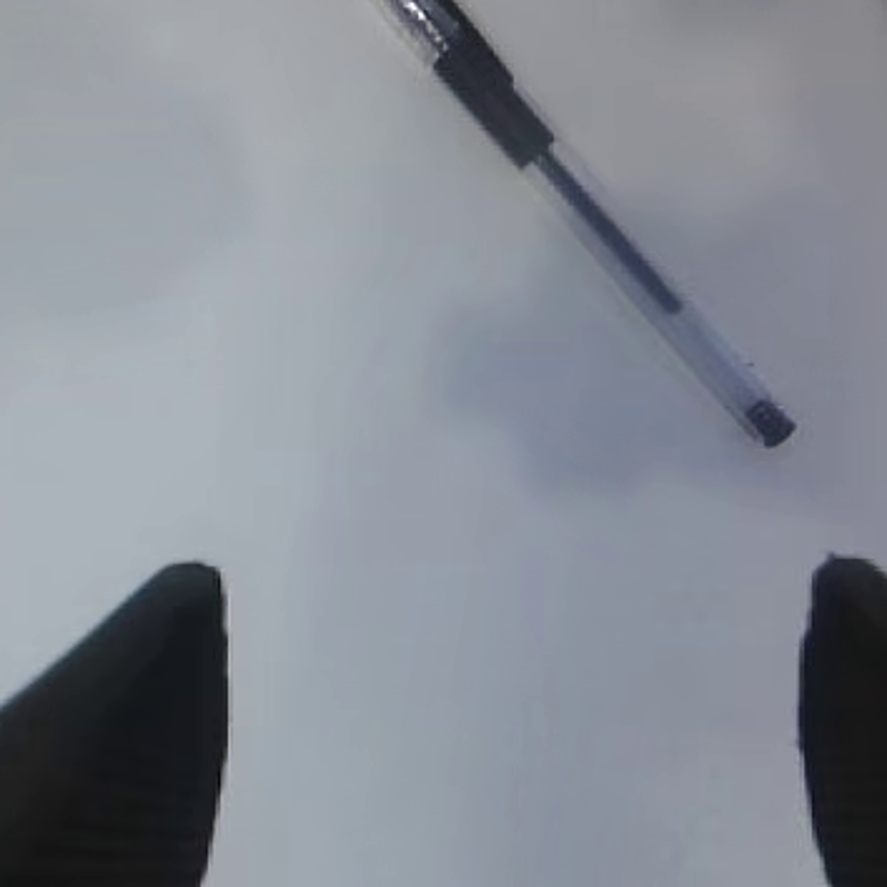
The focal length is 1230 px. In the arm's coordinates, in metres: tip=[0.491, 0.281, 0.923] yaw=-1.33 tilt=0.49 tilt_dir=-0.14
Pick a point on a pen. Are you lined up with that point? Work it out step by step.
Pen: at (434, 26)
Going straight down, the gripper lands at: (378, 527)
Offset right in the picture ≈ 0.010 m
Offset up in the picture ≈ 0.107 m
Picture right, in the arm's axes = (cos(yaw), sin(yaw)) = (cos(-1.33), sin(-1.33)) = (0.238, -0.971)
Picture up, in the arm's axes = (-sin(yaw), cos(yaw)) = (0.971, 0.238)
Move = offset right * picture right + offset up * picture up = 0.010 * (0.238, -0.971) + 0.107 * (0.971, 0.238) = (0.106, 0.016) m
New position = tip + move = (0.491, 0.281) + (0.106, 0.016) = (0.597, 0.297) m
Distance to move = sqrt(0.106^2 + 0.016^2) = 0.107 m
Lined up (within 0.02 m)? 0.107 >= 0.02, so no
